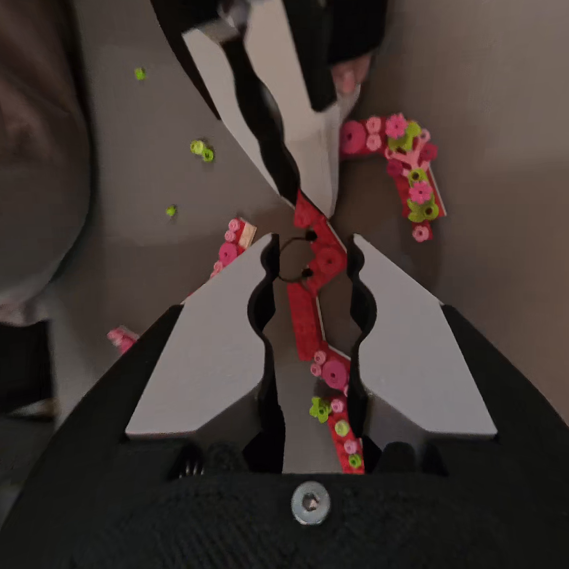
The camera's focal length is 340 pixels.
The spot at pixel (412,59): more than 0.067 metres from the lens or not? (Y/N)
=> Y
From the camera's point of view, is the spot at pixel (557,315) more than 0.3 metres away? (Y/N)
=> N
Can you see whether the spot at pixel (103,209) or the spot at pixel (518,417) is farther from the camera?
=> spot at pixel (103,209)
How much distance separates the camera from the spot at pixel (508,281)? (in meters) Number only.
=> 0.152
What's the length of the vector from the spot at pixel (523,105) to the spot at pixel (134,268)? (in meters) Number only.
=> 0.299
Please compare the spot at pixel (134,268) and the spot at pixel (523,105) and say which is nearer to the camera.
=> spot at pixel (523,105)
